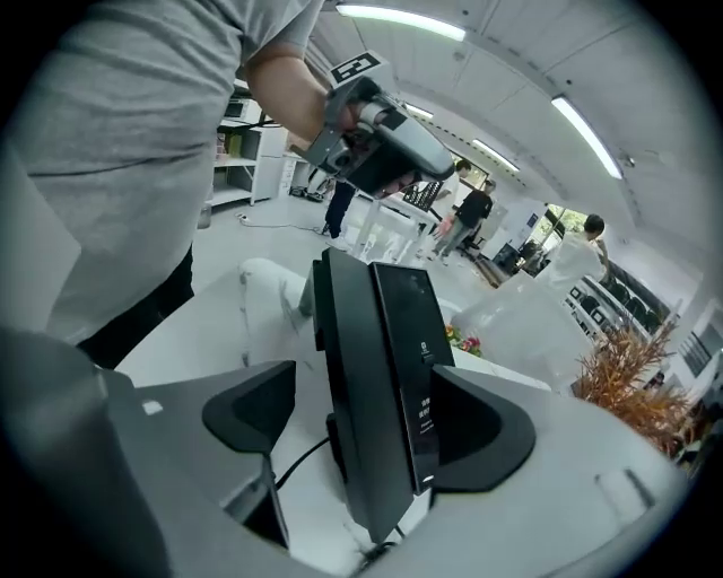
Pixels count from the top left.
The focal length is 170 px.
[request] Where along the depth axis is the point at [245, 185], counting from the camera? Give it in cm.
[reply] 192.1 centimetres
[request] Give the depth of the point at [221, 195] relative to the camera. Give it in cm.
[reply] 160.7 centimetres
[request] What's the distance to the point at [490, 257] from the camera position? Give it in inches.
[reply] 185.5 inches
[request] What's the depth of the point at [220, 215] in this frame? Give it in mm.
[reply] 1596 millimetres
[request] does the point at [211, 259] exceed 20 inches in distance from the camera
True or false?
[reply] true
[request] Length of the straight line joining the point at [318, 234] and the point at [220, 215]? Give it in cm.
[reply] 122.7 centimetres
